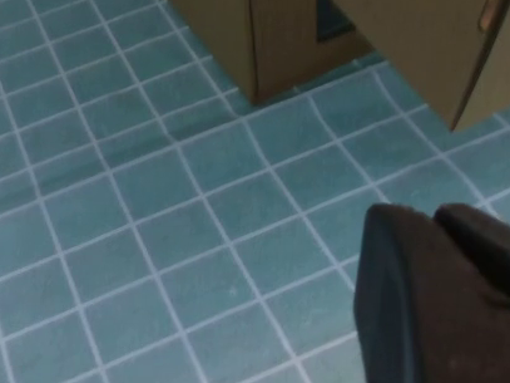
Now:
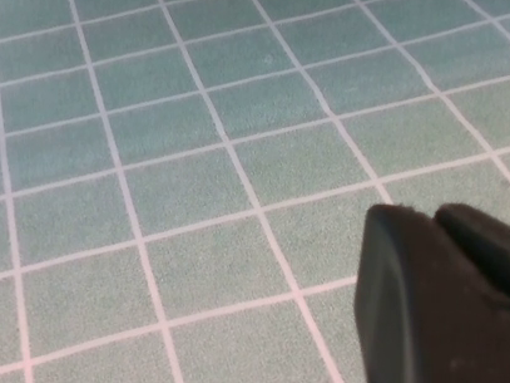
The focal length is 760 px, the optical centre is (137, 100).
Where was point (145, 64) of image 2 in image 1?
[129, 303]
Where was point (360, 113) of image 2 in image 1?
[316, 351]
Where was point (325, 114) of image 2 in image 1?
[288, 356]
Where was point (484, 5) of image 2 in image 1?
hidden
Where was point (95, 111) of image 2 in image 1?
[94, 365]
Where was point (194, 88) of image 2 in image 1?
[175, 330]
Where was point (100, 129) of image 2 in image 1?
out of view
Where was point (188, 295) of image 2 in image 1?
out of view
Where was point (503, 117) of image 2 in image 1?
hidden
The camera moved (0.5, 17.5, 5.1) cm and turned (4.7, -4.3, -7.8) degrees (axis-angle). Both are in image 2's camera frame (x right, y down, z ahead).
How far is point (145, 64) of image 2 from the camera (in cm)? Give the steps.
Match in image 1: (129, 303)
Lens distortion: small
Corrected for the turn = (129, 303) rotated by (-4.7, 4.3, 7.8) degrees = (154, 372)
Disparity in y = 372 − 64 = 308 px
Pixels from centre = 372 − 100 = 272 px
Depth = (focal length × move down − pixels from centre × move ahead) / disparity = (760 × 17.5 − 272 × 5.1) / 308 = (13300 − 1387.2) / 308 = 11912.8 / 308 = 38.7 cm
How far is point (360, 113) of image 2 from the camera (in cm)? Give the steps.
Match in image 1: (316, 351)
Lens distortion: small
Corrected for the turn = (316, 351) rotated by (-4.7, 4.3, 7.8) degrees = (342, 455)
Disparity in y = 455 − 113 = 342 px
Pixels from centre = 455 − 100 = 355 px
Depth = (focal length × move down − pixels from centre × move ahead) / disparity = (760 × 17.5 − 355 × 5.1) / 342 = (13300 − 1810.5) / 342 = 11489.5 / 342 = 33.6 cm
